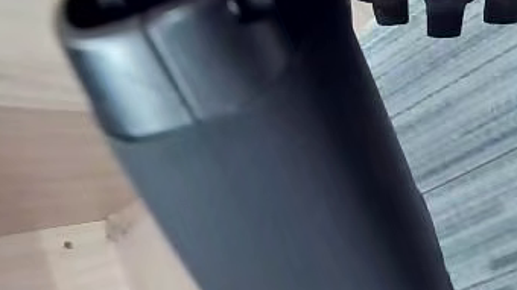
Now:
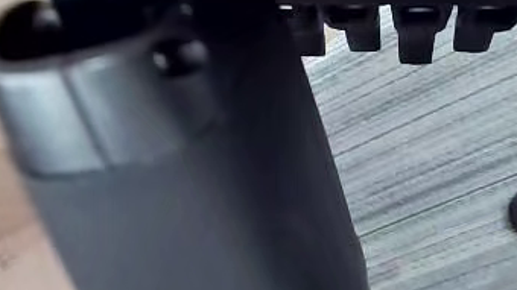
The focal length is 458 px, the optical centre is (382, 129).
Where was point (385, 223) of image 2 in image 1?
[483, 161]
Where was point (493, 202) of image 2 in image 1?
out of view
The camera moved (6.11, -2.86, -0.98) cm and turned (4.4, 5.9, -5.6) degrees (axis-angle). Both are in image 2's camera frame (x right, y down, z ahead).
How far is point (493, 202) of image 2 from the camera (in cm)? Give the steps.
Same point in image 1: out of view, so can't triangulate
Depth ≈ 57.7 cm
